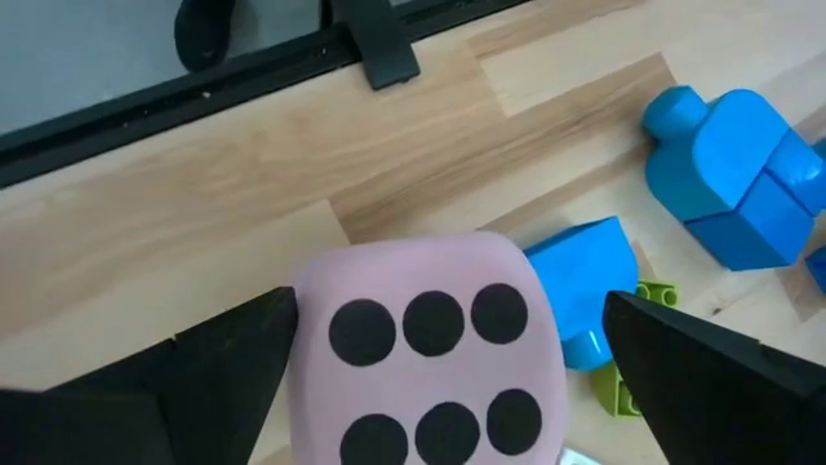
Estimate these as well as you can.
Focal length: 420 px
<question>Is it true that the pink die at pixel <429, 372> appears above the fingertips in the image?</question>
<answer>No.</answer>
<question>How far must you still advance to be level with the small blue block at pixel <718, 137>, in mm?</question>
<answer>Around 112 millimetres forward.</answer>
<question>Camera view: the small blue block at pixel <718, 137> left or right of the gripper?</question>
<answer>Right, judging by the image.</answer>
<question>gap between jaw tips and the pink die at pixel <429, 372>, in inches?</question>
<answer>Around 0.7 inches to the pink die at pixel <429, 372>.</answer>
